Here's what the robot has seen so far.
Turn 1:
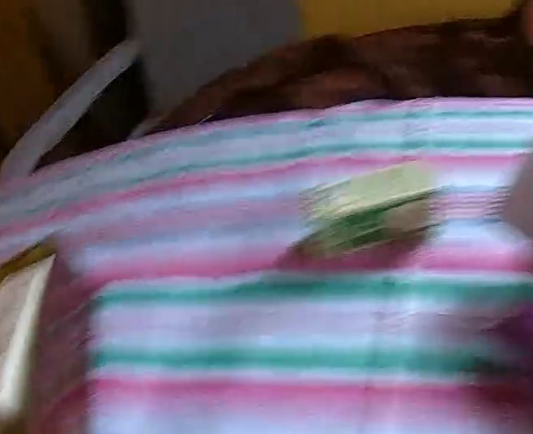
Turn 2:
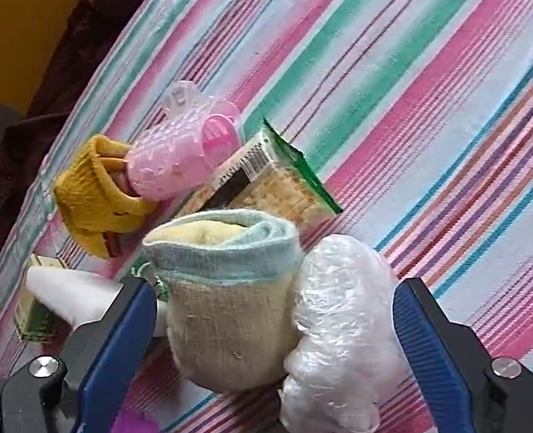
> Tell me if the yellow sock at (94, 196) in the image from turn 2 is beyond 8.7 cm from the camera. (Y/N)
Y
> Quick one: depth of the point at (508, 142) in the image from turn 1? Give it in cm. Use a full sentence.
As far as I can tell, the point at (508, 142) in the image from turn 1 is 32.3 cm from the camera.
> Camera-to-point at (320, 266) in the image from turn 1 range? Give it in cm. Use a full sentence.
As far as I can tell, the point at (320, 266) in the image from turn 1 is 28.2 cm from the camera.
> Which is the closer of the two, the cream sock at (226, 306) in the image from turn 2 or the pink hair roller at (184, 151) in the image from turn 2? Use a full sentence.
Between the cream sock at (226, 306) in the image from turn 2 and the pink hair roller at (184, 151) in the image from turn 2, the lens is nearest to the cream sock.
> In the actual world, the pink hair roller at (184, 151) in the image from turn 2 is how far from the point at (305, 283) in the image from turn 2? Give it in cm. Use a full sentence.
A string stretched from the pink hair roller at (184, 151) in the image from turn 2 to the point at (305, 283) in the image from turn 2 would measure 9.8 cm.
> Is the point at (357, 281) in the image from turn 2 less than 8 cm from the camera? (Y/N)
N
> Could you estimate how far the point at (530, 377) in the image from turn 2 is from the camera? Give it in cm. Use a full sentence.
The distance from the camera to the point at (530, 377) in the image from turn 2 is 6.9 cm.
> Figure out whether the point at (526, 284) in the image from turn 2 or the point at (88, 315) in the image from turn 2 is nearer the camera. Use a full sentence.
Between the point at (88, 315) in the image from turn 2 and the point at (526, 284) in the image from turn 2, the one that comes first in depth is the point at (526, 284) in the image from turn 2.
